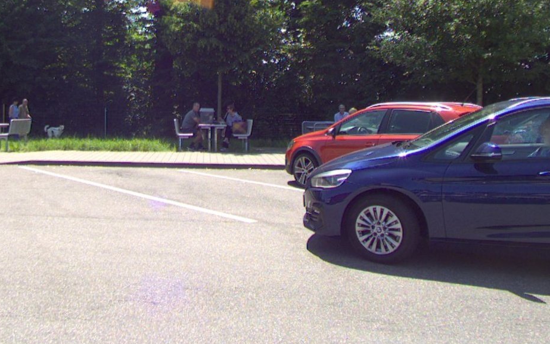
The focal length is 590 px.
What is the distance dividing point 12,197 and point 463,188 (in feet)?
19.7

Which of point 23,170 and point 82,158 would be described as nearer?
point 23,170

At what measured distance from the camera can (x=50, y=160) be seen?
41.1 feet

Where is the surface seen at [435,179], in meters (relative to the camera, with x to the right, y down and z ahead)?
(1.41, 0.04, 5.86)

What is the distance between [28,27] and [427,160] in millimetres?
23807

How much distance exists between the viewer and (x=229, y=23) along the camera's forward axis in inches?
689

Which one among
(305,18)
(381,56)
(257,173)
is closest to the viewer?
(257,173)

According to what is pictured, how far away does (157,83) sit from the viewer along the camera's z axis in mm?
24632

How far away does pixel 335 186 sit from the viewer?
6.09 metres

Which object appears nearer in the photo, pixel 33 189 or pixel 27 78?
pixel 33 189

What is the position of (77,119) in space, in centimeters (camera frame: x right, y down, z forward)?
(-984, -243, 2847)

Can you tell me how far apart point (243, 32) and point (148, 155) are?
5.56 m

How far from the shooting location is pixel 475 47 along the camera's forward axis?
18483 mm

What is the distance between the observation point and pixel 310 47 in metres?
24.7

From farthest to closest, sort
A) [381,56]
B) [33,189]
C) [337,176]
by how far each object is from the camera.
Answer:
[381,56] → [33,189] → [337,176]

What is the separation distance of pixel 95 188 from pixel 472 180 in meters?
6.04

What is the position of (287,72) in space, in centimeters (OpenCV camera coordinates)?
(49, -405, 2540)

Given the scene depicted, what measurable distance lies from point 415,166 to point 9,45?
24.0 meters

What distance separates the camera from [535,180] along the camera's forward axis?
18.5 feet

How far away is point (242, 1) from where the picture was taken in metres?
18.0

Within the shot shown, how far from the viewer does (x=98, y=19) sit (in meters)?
26.1

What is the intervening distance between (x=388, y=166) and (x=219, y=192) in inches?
165
